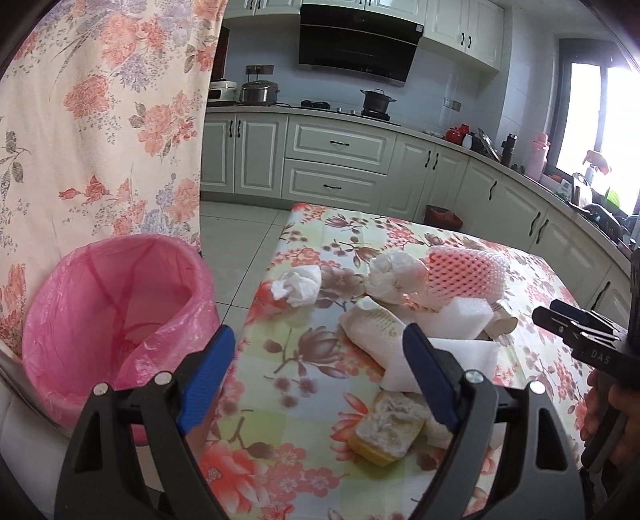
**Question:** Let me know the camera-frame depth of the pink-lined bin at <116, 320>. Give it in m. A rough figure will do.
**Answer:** Depth: 0.28 m.

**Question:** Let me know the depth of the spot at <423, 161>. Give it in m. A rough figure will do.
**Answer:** Depth: 1.54 m.

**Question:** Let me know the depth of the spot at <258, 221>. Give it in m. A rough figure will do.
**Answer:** Depth: 1.71 m.

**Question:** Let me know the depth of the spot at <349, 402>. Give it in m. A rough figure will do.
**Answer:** Depth: 0.21 m.

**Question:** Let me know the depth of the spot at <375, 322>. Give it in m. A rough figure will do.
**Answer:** Depth: 0.25 m.

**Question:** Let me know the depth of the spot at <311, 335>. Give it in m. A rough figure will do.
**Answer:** Depth: 0.28 m.

